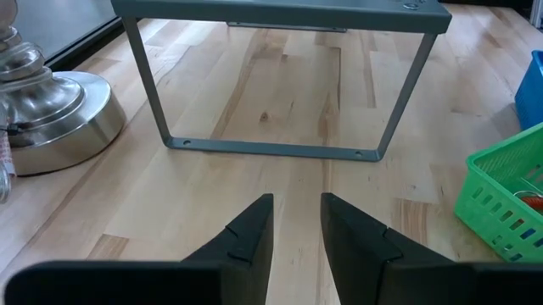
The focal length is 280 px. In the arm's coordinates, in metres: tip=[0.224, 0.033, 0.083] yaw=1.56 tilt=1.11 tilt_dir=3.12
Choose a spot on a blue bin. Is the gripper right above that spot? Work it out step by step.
Blue bin: at (529, 97)
Where the gripper would land: (287, 289)
Offset right in the picture: about 0.273 m
Offset up in the picture: about 0.194 m
Picture right, in the arm's axes = (cos(yaw), sin(yaw)) = (cos(1.56), sin(1.56)) = (0.011, 1.000)
Picture up, in the arm's axes = (-sin(yaw), cos(yaw)) = (-1.000, 0.011)
Move = offset right * picture right + offset up * picture up = 0.273 * (0.011, 1.000) + 0.194 * (-1.000, 0.011) = (-0.191, 0.275) m
Target = tip + move = (0.224, 0.033) + (-0.191, 0.275) = (0.033, 0.308) m
Distance to move = sqrt((-0.191)^2 + 0.275^2) = 0.335 m
Lined up (within 0.02 m)? 0.335 >= 0.02, so no
